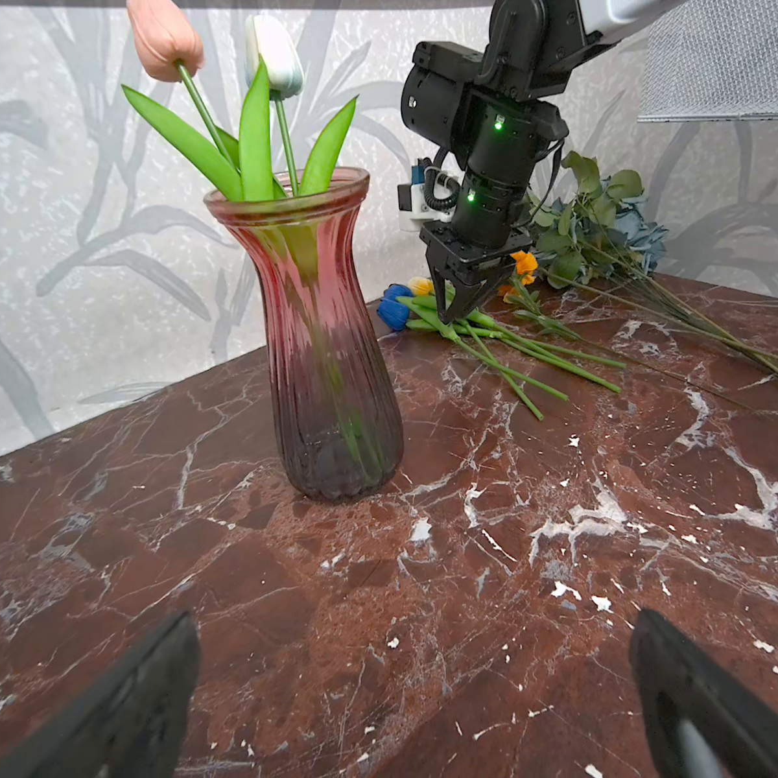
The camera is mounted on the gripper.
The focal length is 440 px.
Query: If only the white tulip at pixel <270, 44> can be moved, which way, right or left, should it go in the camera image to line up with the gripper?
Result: right
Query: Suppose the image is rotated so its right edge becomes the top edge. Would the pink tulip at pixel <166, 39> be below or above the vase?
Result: below
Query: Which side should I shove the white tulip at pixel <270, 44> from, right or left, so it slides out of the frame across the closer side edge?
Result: right
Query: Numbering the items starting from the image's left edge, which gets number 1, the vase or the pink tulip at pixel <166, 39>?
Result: the pink tulip
